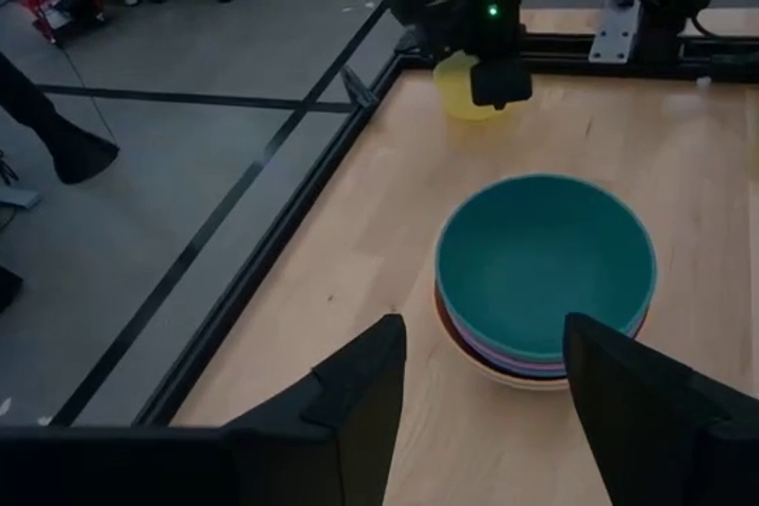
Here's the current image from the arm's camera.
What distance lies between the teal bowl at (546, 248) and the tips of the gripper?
0.265 metres
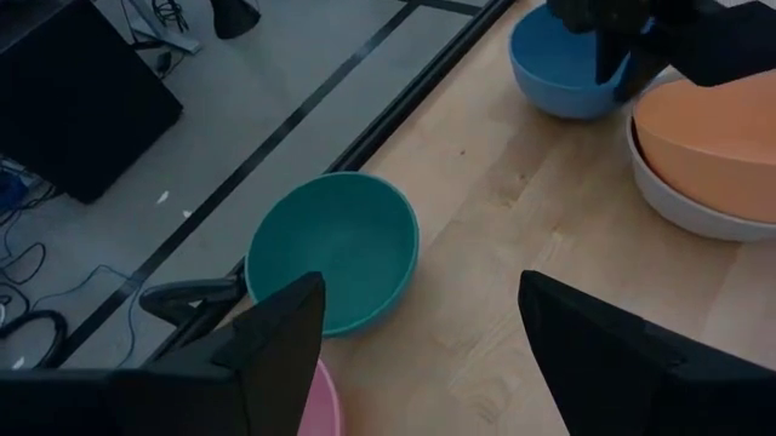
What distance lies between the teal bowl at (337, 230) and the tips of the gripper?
0.306 metres
